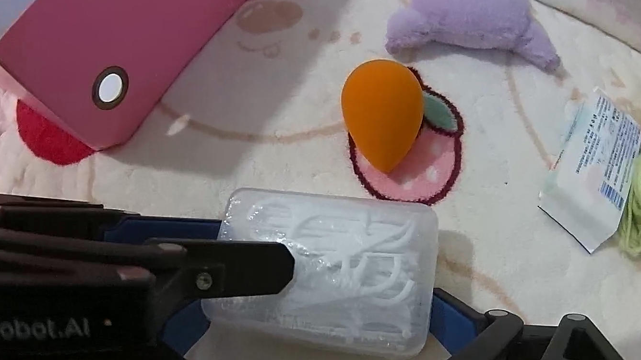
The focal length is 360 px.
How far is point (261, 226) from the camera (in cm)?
12.0
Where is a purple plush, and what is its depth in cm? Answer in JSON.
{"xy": [466, 5], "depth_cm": 15.0}
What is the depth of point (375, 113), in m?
0.142
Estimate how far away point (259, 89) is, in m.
0.192
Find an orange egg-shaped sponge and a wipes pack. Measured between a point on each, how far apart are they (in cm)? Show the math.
Orange egg-shaped sponge: pixel (381, 115), depth ≈ 14.2 cm
Wipes pack: pixel (591, 163), depth ≈ 13.3 cm
Difference in the image plane ≈ 10.7 cm
Depth difference = 14.2 - 13.3 = 0.9 cm
Straight-line distance = √(difference in the image plane² + depth difference²) = √(10.7² + 0.9²) = 10.7 cm
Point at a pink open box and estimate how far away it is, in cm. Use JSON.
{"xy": [126, 24], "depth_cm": 15.3}
